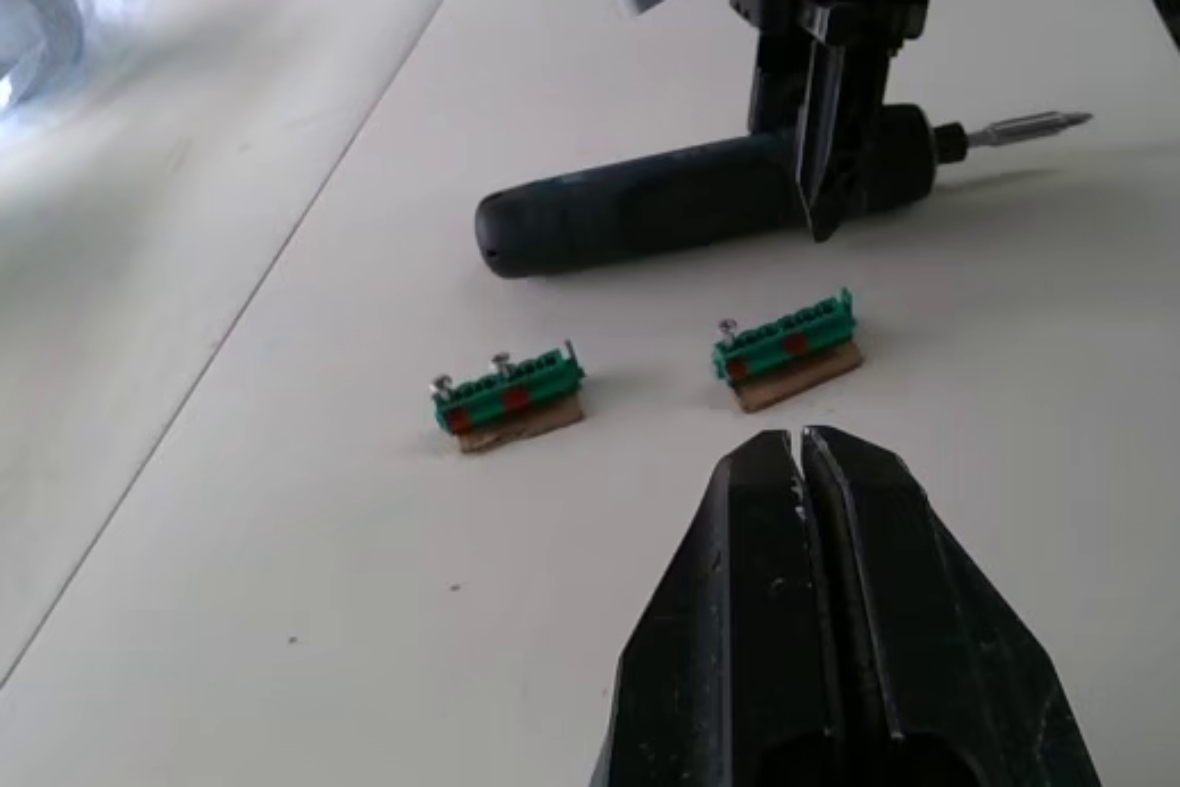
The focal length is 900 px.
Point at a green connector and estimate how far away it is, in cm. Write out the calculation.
Location: (817, 328)
Edge pixels: (715, 363), (852, 314)
Apparent size = √((852 - 715)² + (363 - 314)²) = 145 px
Physical size ≈ 4.6 cm
Distance from the camera = focal length × physical size / apparent size = 900 × 4.6 / 145 = 28.6 cm
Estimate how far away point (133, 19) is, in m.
0.523
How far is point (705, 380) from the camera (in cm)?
29.6
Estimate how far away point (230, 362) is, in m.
0.335
